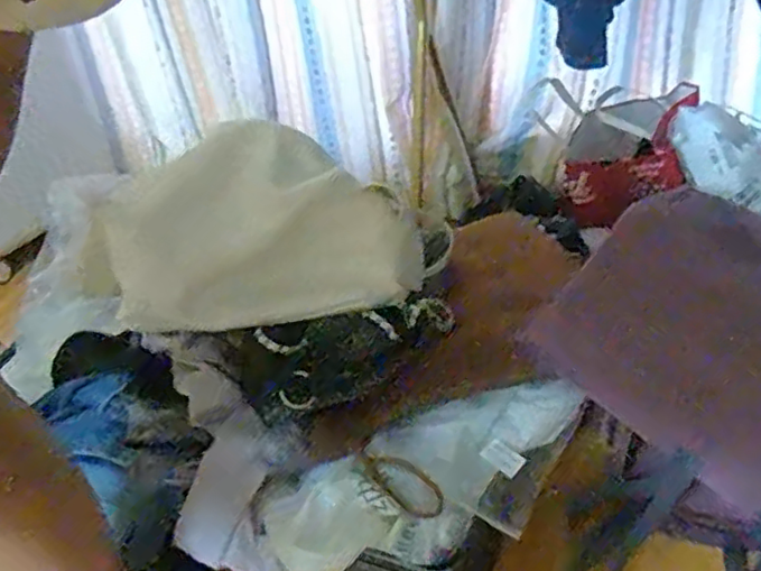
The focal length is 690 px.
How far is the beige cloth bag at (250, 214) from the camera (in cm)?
82.3
